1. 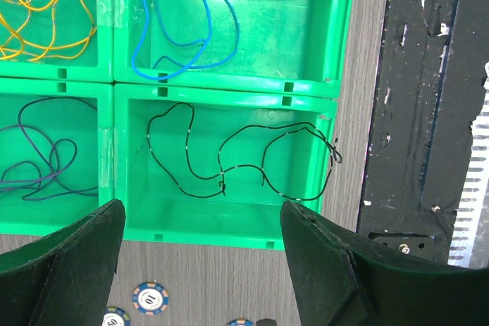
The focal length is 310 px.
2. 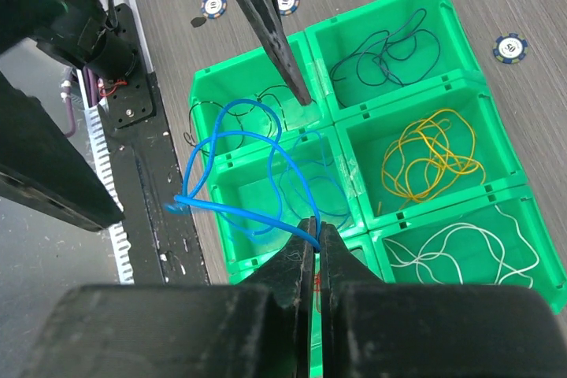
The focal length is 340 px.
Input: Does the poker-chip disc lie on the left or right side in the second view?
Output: right
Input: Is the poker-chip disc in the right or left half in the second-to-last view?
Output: left
